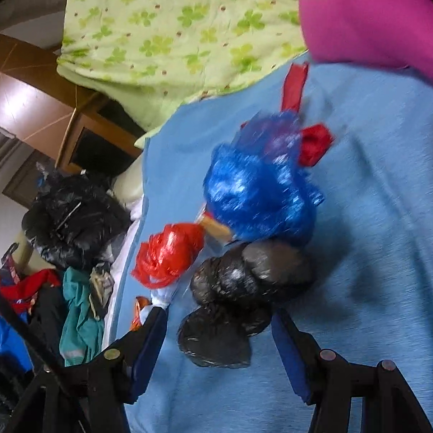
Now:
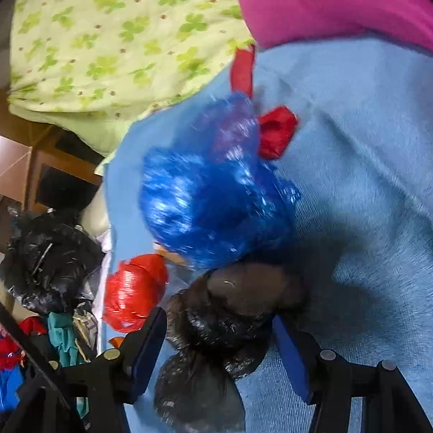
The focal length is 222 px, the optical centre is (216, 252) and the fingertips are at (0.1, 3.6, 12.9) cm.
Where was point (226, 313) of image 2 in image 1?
[252, 276]
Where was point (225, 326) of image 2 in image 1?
[248, 286]
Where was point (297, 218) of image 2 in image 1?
[318, 216]
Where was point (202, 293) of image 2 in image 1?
[236, 258]
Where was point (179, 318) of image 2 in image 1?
[210, 278]
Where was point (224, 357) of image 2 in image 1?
[241, 314]
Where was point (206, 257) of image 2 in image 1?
[246, 231]
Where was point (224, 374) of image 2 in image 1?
[240, 326]
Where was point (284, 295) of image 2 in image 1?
[297, 271]
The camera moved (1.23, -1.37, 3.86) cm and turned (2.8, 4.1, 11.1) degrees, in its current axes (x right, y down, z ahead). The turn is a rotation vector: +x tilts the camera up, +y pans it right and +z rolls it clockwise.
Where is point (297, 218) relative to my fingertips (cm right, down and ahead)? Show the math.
Match in image 1: (318, 216)
Lens distortion: too large to triangulate
Depth by eye ≈ 14.3 cm
Right of the camera ≈ 5.5 cm
Down from the camera ≈ -2.4 cm
From the fingertips = (right, down, depth) - fingertips = (5.5, -2.4, 14.3) - (0.1, 3.6, 12.9) = (5.4, -6.0, 1.4) cm
If I closed now, would that point be between the fingertips? no
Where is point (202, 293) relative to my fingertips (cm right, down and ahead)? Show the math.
Match in image 1: (236, 258)
Lens distortion: small
Corrected for the turn = (236, 258) rotated by (-2.8, -4.1, -11.1) degrees = (222, 266)
Shift in y = 266 - 293 = -27 px
Pixels from centre = 266 - 252 = 14 px
Depth = (focal length × move down - pixels from centre × move ahead) / shift = (222 × (-1.37) - 14 × 3.86) / (-27) = (-304.14 - 54.04) / (-27) = -358.18 / (-27) = 13.3 cm
Right of the camera = (x - centre x) × depth / focal length = (202 - 216) × 13.3 / 222 = -0.8 cm
Down from the camera = (y - centre y) × depth / focal length = (293 - 252) × 13.3 / 222 = 2.5 cm
From the fingertips = (right, down, depth) - fingertips = (-0.8, 2.5, 13.3) - (0.1, 3.6, 12.9) = (-0.9, -1.1, 0.4) cm
If I closed now, would that point be between the fingertips? maybe
